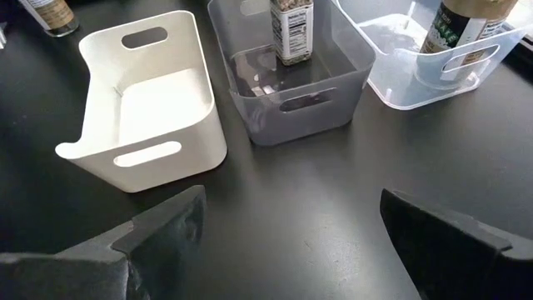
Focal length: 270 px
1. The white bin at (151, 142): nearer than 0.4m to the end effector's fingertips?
yes
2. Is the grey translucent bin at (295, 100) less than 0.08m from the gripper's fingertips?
no
